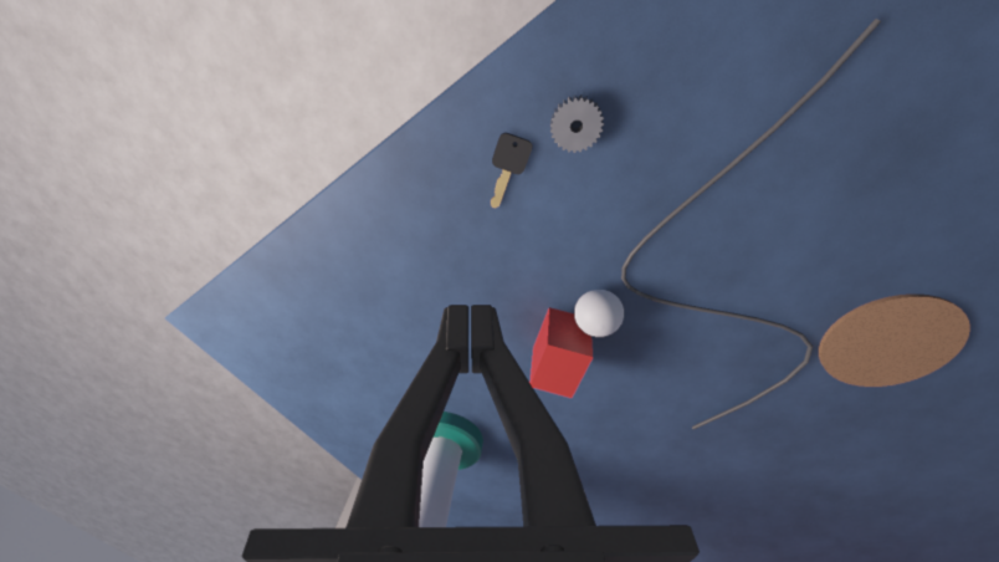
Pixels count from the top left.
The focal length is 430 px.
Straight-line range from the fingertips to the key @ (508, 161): 0.199 metres.
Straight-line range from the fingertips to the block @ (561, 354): 0.217 metres.
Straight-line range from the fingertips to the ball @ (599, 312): 0.215 metres.
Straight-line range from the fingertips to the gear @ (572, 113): 0.196 metres.
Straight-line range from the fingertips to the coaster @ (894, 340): 0.392 metres.
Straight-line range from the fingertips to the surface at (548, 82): 0.209 metres.
